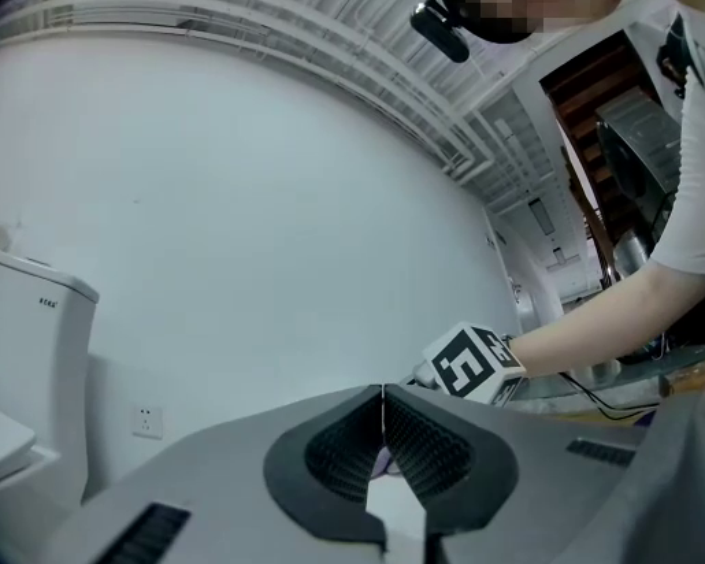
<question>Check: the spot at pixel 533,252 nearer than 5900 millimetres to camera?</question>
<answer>yes</answer>
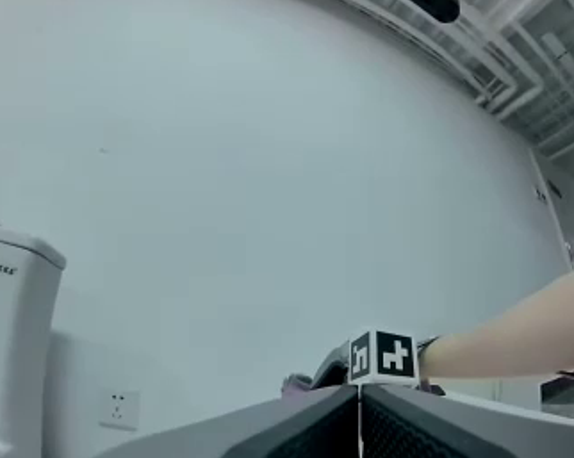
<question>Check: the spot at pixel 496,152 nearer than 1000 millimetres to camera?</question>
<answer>no</answer>
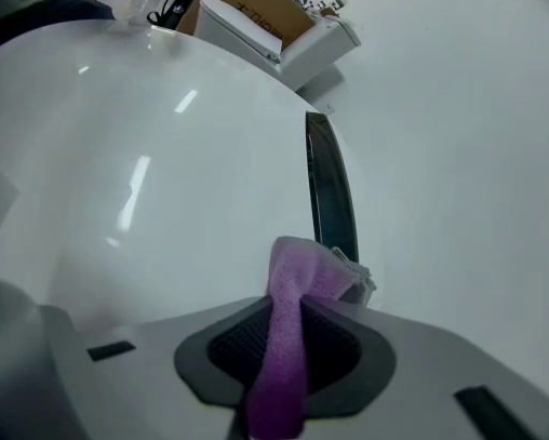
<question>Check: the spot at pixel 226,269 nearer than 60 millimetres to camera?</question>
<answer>no</answer>
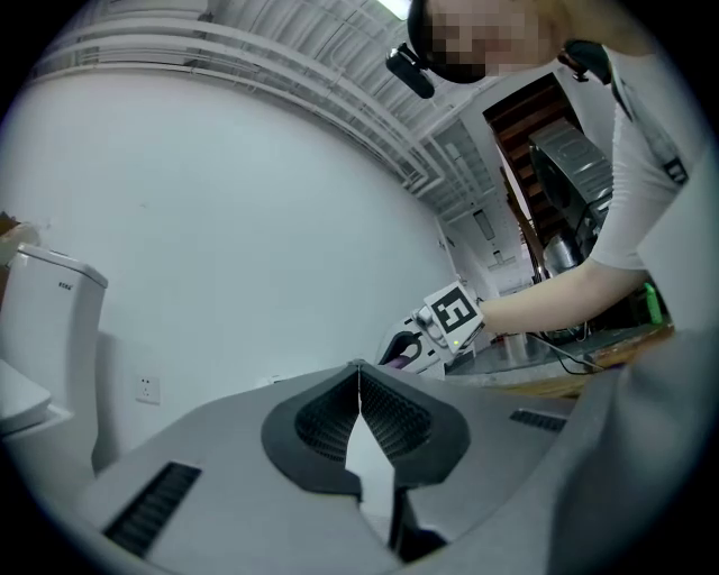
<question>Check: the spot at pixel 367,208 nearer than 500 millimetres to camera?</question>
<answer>no</answer>
